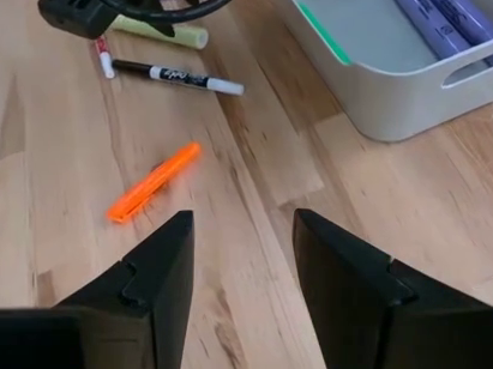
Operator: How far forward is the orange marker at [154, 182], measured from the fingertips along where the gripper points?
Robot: 0.173 meters
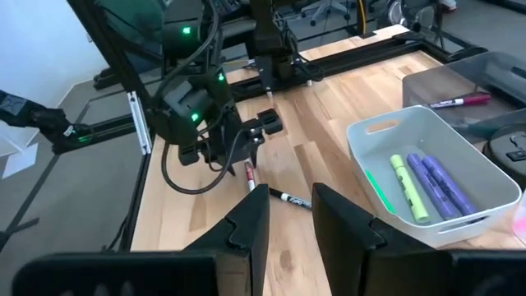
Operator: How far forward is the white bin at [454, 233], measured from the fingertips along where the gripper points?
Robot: 0.161 meters
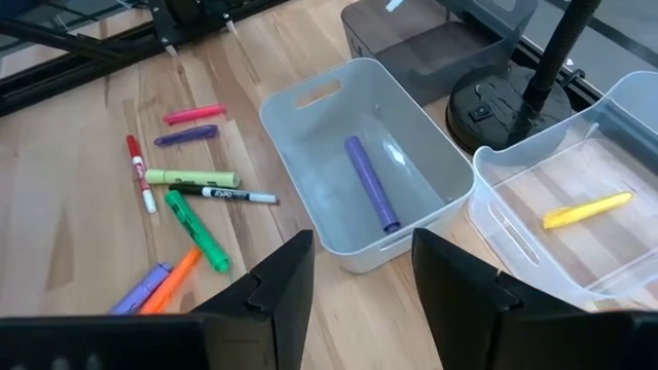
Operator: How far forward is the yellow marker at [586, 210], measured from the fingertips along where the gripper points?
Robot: 0.183 meters
